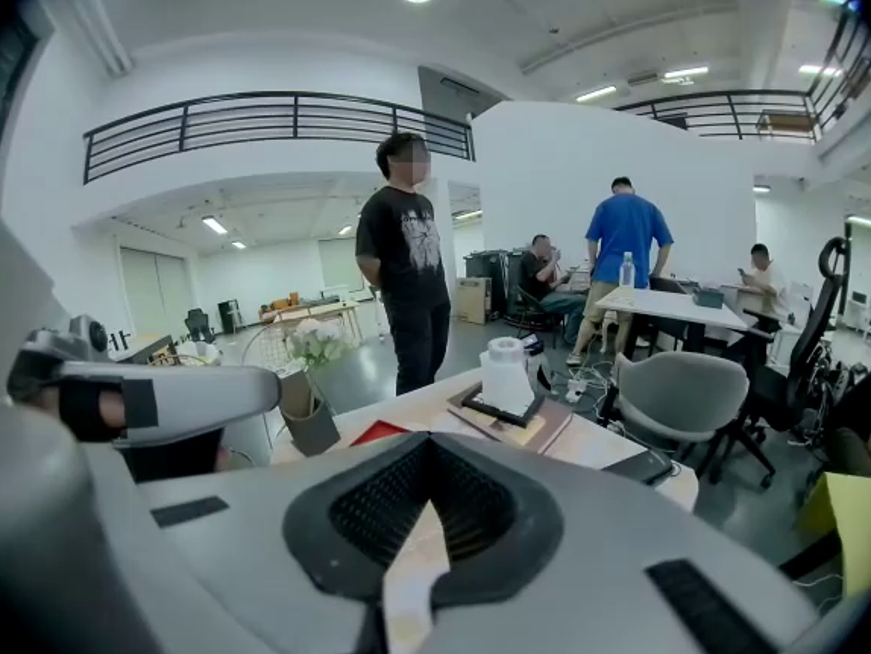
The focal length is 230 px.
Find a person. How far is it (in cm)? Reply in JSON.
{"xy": [407, 278], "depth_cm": 101.2}
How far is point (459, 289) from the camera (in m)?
3.367
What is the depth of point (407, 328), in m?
1.028
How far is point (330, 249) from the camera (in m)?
5.179
